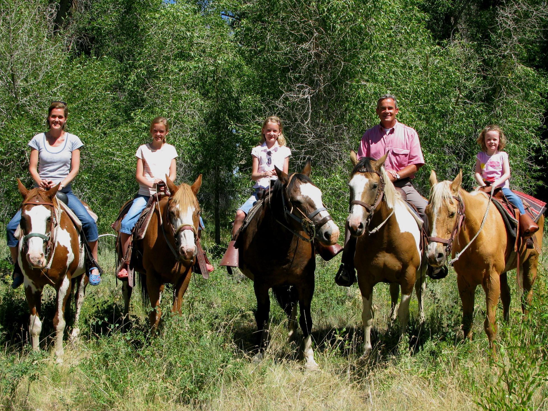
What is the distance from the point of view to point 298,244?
5.20 metres

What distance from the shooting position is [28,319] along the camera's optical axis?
6290mm

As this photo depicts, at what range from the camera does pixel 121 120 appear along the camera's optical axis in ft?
45.1

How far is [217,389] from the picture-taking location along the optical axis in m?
4.26

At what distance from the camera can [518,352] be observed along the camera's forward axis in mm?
3894

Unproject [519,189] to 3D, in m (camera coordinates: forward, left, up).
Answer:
(16.17, -8.58, 0.56)

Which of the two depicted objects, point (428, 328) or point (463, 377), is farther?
point (428, 328)

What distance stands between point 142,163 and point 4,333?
103 inches

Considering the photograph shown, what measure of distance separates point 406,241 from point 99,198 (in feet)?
26.9

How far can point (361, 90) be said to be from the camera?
36.8 feet

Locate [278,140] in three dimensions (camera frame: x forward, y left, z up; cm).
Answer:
(601, -6, 85)

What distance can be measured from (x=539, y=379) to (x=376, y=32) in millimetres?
9950

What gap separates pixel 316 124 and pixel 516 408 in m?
9.80

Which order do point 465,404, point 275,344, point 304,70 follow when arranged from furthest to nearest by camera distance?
point 304,70 → point 275,344 → point 465,404

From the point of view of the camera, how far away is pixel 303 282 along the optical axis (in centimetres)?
532

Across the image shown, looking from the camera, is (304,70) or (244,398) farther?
(304,70)

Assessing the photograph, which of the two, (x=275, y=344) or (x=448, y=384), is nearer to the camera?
(x=448, y=384)

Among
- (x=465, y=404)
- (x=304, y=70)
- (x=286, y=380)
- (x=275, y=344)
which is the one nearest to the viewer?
(x=465, y=404)

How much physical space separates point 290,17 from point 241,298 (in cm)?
727

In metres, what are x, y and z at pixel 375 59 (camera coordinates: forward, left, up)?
(11.85, -2.60, 3.75)

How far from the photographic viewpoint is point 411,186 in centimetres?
596

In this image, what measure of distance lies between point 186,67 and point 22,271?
9.40 meters

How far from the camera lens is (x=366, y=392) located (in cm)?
436
